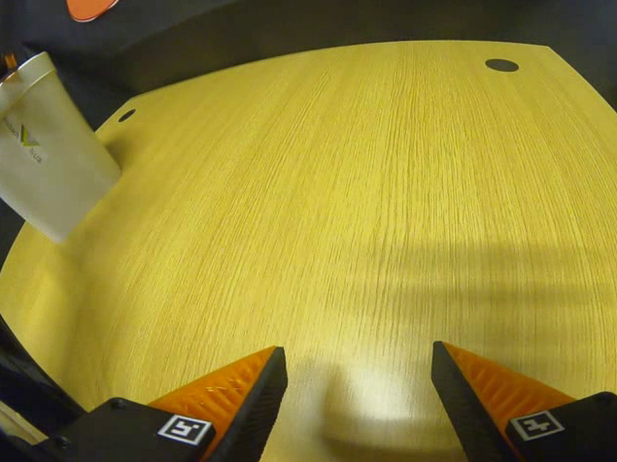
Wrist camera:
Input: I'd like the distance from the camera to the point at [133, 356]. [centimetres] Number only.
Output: 24.3
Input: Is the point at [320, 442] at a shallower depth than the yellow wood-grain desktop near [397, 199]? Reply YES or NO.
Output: YES
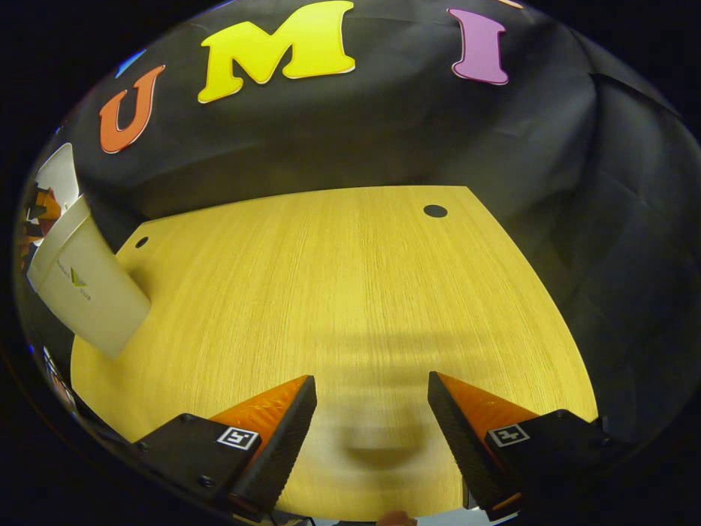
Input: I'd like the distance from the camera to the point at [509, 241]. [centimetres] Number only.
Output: 41.6
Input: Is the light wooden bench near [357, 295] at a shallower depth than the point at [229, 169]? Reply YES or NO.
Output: YES
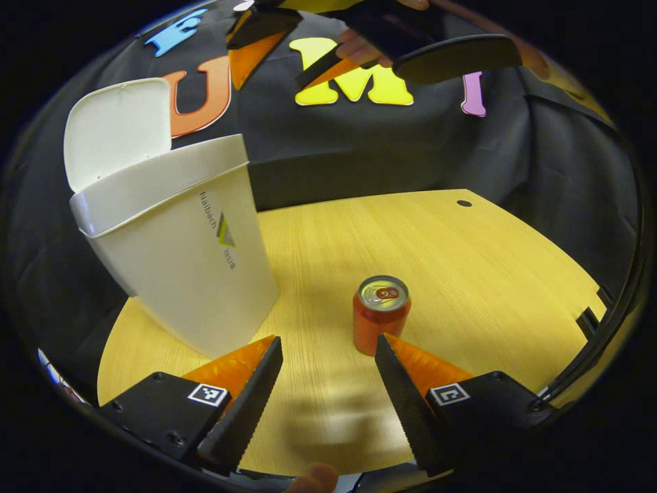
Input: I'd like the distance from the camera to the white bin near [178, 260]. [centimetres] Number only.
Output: 16.2
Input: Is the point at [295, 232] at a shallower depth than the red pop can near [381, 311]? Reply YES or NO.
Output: NO
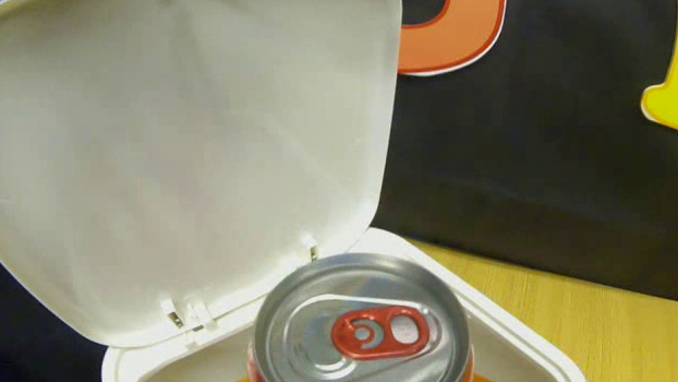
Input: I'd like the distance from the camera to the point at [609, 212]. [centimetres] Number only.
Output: 35.3
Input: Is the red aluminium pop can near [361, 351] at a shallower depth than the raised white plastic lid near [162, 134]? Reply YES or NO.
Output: YES
